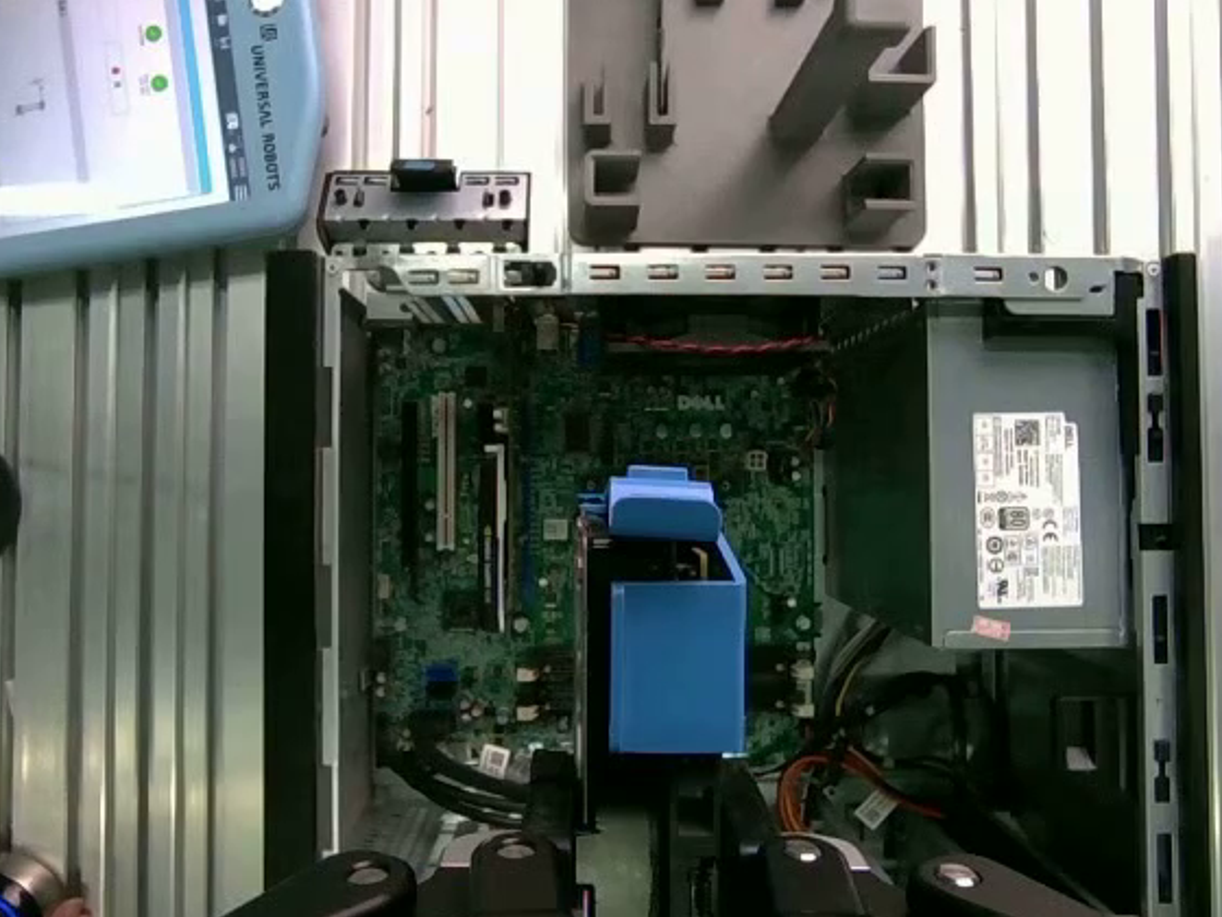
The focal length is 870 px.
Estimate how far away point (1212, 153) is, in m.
0.512
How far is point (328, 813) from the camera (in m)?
0.323
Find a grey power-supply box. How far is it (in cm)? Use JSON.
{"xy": [976, 492], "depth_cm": 34.1}
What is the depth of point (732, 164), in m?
0.499
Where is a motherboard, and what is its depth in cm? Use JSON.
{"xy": [511, 415], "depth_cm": 41.8}
